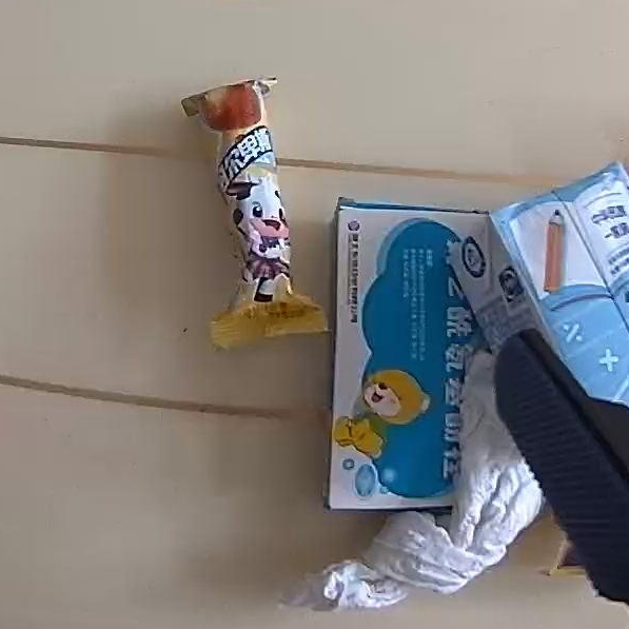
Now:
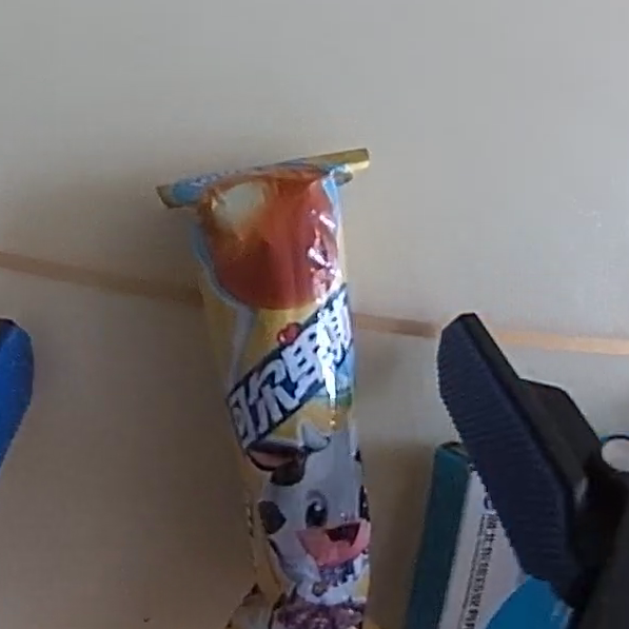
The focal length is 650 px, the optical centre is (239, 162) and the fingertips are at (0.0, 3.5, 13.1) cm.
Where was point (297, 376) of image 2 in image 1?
[244, 154]
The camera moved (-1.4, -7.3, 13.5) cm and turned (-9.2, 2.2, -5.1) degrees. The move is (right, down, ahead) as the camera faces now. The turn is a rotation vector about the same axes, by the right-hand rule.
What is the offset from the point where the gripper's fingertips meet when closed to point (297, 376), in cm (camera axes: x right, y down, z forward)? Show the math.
In image 1: (244, 154)
Lens distortion: small
Corrected for the turn = (244, 154) rotated by (9.2, -2.2, 5.1) degrees = (224, 48)
Disparity in y = 48 - 376 = -328 px
Pixels from centre = 48 - 162 = -114 px
Depth = (focal length · move down - pixels from centre · move ahead) / disparity = (650 · (-7.3) - (-114) · 13.5) / (-328) = (-4745 - (-1539)) / (-328) = -3206 / (-328) = 9.8 cm
Right of the camera = (x - centre x) · depth / focal length = (297 - 239) · 9.8 / 650 = 0.9 cm
Down from the camera = (y - centre y) · depth / focal length = (376 - 162) · 9.8 / 650 = 3.2 cm
Offset = (right, down, depth) - fingertips = (0.9, 3.2, 9.8) - (0.0, 3.5, 13.1) = (0.9, -0.3, -3.3) cm
Between the fingers? maybe
